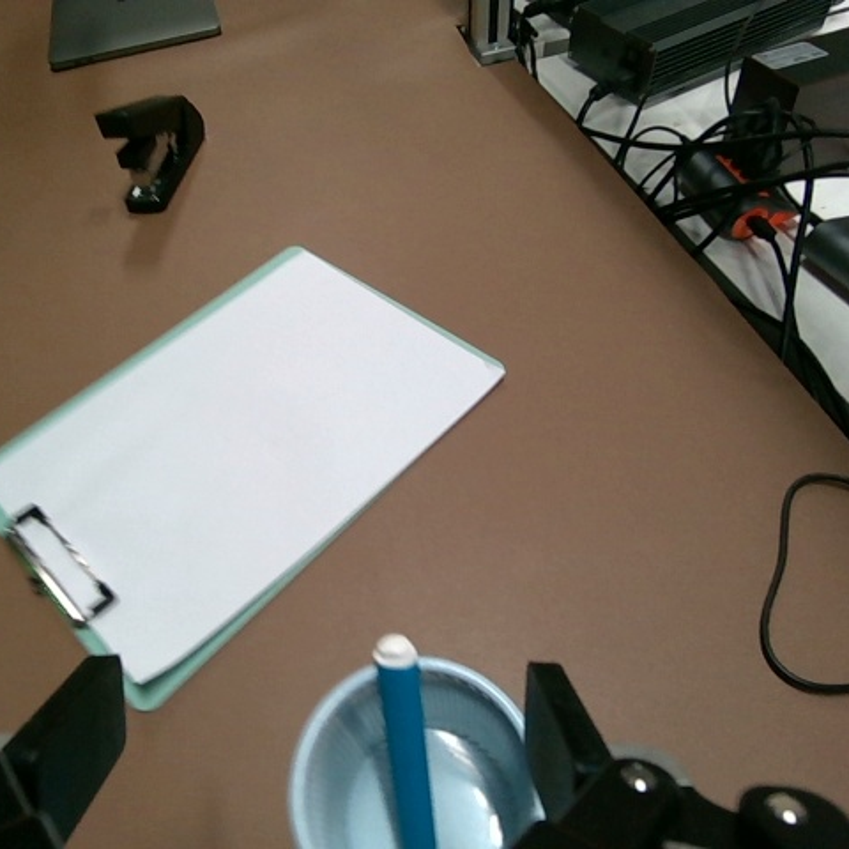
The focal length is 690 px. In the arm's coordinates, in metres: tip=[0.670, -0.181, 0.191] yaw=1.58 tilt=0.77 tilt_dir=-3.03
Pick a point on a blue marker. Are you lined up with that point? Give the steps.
Blue marker: pixel (405, 745)
Where the gripper would land if lowered straight down: (389, 792)
Gap right in the image ≈ 0.012 m
Gap up in the image ≈ 0.004 m
Image right, in the arm's axes = (cos(yaw), sin(yaw)) = (cos(1.58), sin(1.58)) = (-0.009, 1.000)
Image up, in the arm's axes = (-sin(yaw), cos(yaw)) = (-1.000, -0.009)
Move = gap right * image right + gap up * image up = 0.012 * (-0.009, 1.000) + 0.004 * (-1.000, -0.009) = (-0.004, 0.012) m
Goal = tip + move = (0.670, -0.181) + (-0.004, 0.012) = (0.666, -0.169) m
Distance to move = sqrt((-0.004)^2 + 0.012^2) = 0.013 m
Lined up (within 0.02 m)? 0.013 < 0.02, so yes
